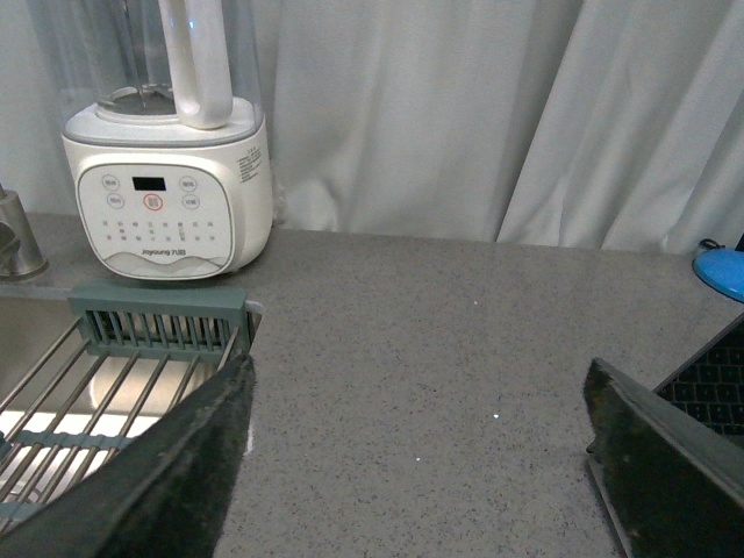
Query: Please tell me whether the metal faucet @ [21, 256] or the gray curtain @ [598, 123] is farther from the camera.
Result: the gray curtain
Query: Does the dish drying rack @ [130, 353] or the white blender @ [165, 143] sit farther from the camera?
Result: the dish drying rack
